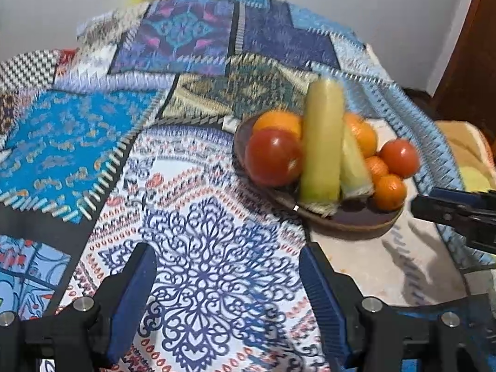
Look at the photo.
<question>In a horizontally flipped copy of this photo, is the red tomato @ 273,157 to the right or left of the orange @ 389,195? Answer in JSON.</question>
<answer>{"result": "right"}</answer>
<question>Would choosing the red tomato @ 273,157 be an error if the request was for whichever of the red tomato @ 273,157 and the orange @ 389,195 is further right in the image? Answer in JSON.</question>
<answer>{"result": "yes"}</answer>
